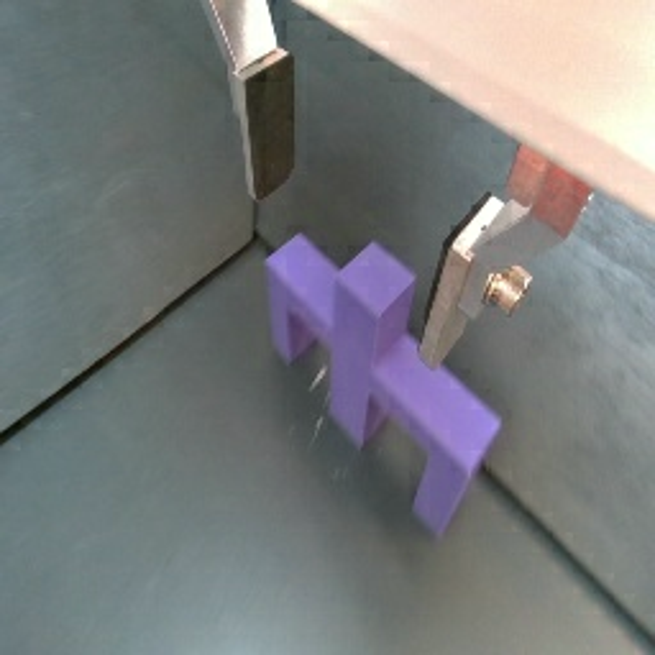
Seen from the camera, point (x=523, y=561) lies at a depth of 237 millimeters.
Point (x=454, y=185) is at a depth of 277 millimeters.
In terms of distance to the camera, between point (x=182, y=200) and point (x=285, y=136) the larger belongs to point (x=182, y=200).
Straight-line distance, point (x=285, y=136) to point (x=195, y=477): 186 millimeters.
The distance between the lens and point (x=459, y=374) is 269 millimeters.
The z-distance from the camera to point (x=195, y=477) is 262 millimeters.
